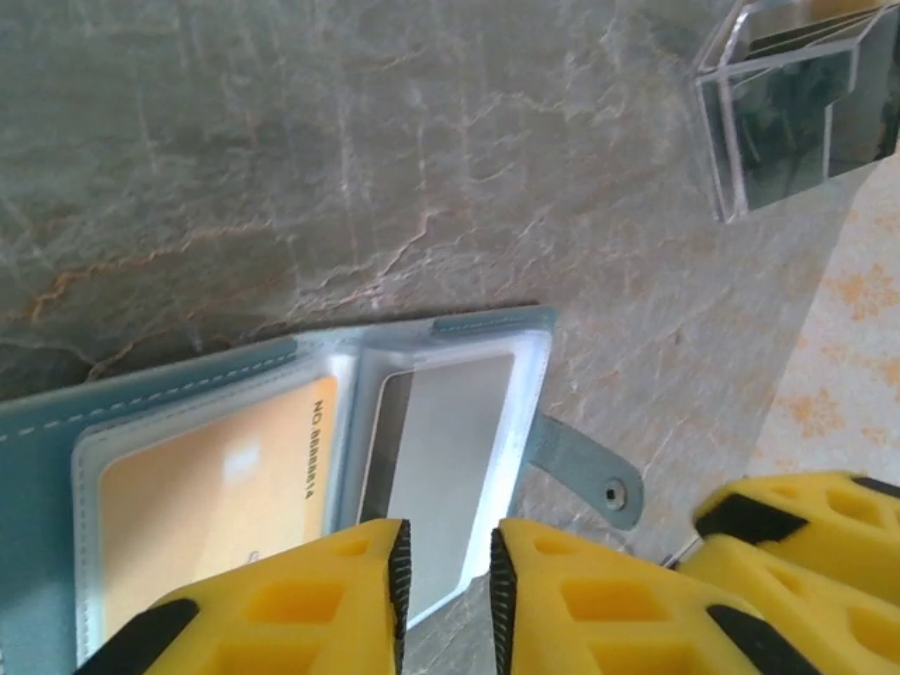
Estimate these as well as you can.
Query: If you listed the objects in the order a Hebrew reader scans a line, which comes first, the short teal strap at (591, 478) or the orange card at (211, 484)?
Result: The short teal strap.
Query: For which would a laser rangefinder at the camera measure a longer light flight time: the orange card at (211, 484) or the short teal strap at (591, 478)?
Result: The short teal strap.
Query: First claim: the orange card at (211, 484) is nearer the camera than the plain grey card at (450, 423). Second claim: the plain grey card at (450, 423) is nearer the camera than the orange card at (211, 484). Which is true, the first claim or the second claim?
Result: The first claim.
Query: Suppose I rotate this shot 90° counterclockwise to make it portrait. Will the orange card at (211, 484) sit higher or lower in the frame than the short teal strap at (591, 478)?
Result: Lower.
